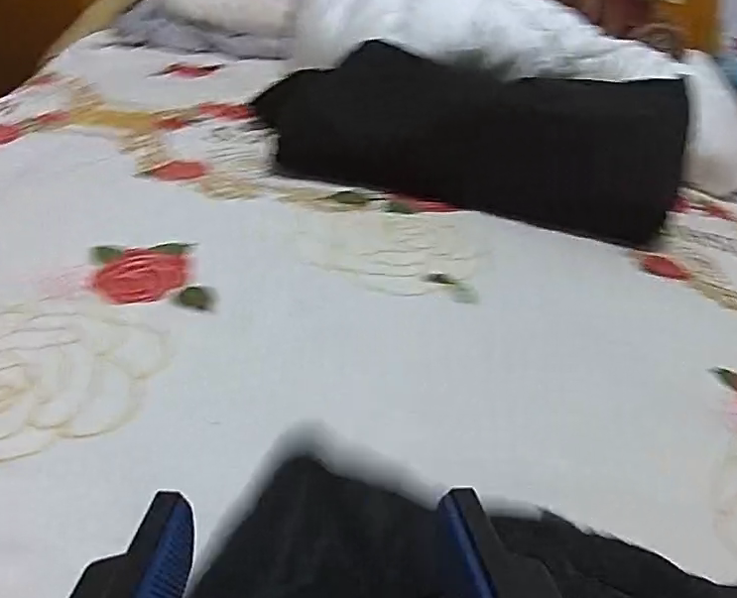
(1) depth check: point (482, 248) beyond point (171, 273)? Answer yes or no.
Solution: yes
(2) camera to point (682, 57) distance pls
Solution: 108.8 cm.
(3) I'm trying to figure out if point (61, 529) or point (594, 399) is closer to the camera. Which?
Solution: The nearer one is point (61, 529).
